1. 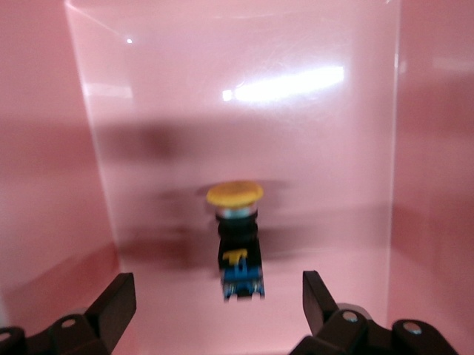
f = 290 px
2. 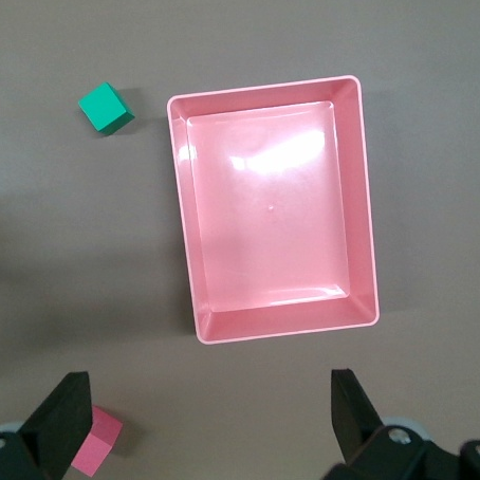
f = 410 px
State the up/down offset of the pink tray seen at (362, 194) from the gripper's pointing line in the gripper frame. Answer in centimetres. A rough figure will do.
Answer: 6 centimetres up.
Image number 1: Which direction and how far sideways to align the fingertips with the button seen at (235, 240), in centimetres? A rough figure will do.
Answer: 1 centimetre to the right, roughly.
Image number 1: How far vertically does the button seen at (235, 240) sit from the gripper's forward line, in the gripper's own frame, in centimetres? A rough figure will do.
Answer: 2 centimetres up in the tool frame.
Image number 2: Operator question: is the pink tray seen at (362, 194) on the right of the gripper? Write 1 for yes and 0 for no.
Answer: 1
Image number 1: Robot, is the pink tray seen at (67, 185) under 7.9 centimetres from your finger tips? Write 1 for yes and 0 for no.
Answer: 0
